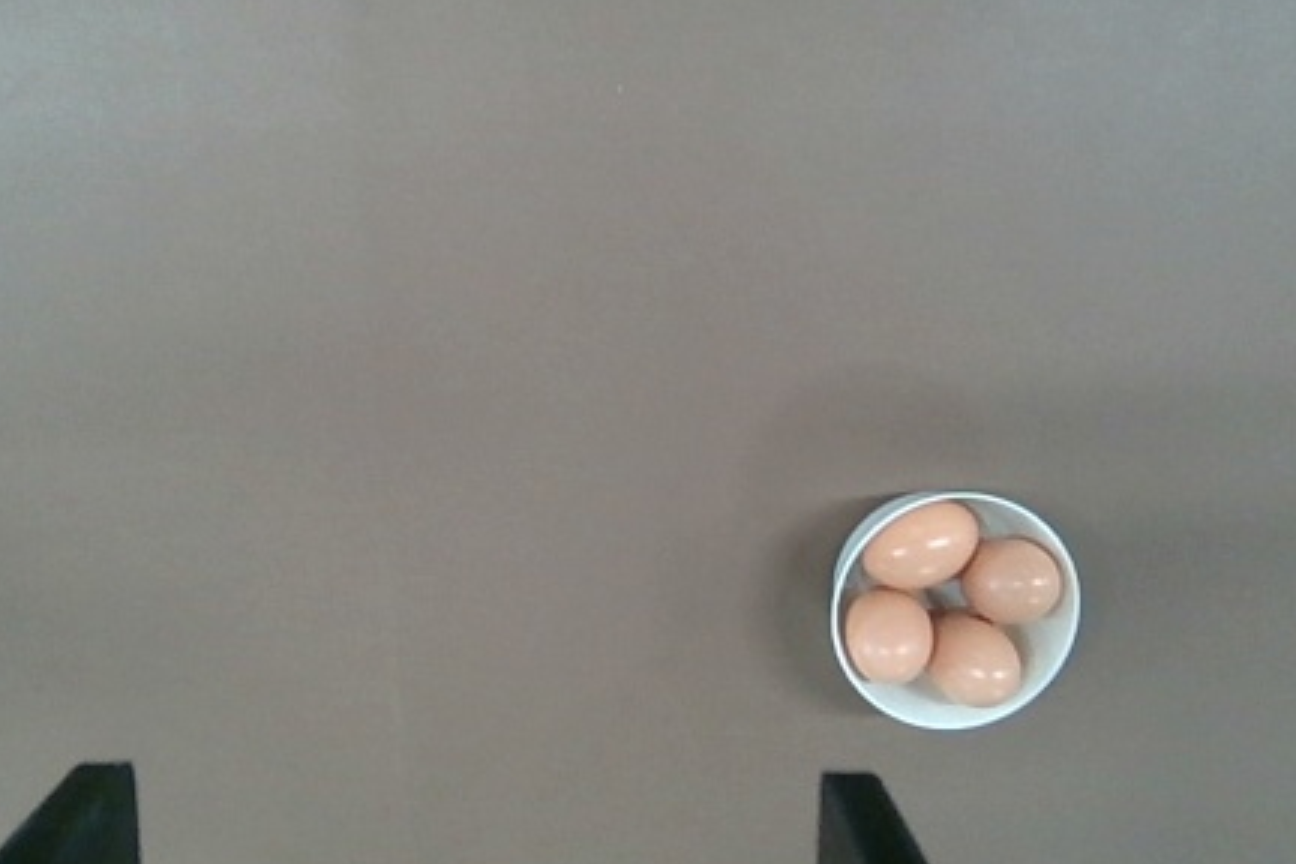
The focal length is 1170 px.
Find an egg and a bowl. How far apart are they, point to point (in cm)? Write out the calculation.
Egg: at (928, 541), depth ≈ 55.0 cm
Bowl: at (1042, 640), depth ≈ 57.2 cm
Difference across the image ≈ 8.3 cm
Depth difference = 57.2 - 55.0 = 2.2 cm
Total distance = sqrt(difference across the image^2 + depth difference^2) = sqrt(8.3^2 + 2.2^2) = 8.6 cm
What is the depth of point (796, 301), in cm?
57.1
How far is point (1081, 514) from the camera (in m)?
0.589
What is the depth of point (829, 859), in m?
0.141
